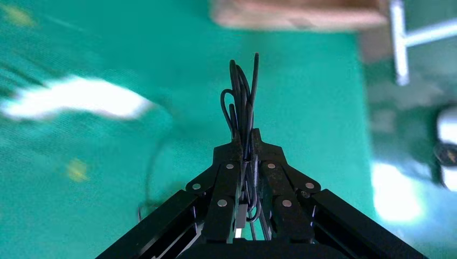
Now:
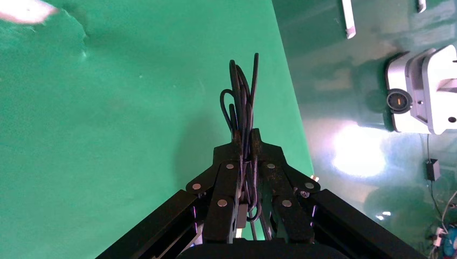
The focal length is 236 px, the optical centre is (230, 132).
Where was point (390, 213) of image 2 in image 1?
out of view
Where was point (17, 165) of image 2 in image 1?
out of view
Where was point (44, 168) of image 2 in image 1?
out of view
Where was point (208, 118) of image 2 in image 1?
hidden
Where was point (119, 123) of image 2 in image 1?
hidden
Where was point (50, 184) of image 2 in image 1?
out of view
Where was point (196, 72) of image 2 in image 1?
hidden
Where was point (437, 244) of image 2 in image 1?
out of view
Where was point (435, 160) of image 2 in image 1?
out of view
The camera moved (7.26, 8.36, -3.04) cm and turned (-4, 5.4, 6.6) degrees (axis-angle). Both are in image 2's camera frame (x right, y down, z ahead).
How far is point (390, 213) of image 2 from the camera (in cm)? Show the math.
Same point in image 1: out of view, so can't triangulate
Depth ≈ 57.6 cm
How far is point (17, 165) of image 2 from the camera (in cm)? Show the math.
Same point in image 1: out of view, so can't triangulate
Depth ≈ 23.0 cm
